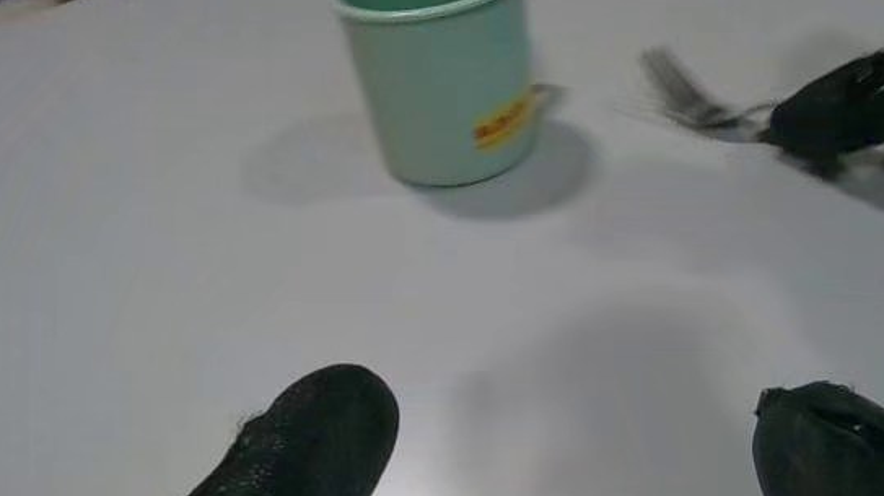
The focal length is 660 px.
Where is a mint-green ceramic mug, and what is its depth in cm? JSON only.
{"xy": [432, 20], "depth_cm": 23.3}
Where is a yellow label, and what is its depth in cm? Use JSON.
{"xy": [500, 126], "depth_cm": 27.8}
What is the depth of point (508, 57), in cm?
25.9
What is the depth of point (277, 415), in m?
0.080
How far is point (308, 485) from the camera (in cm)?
6.9
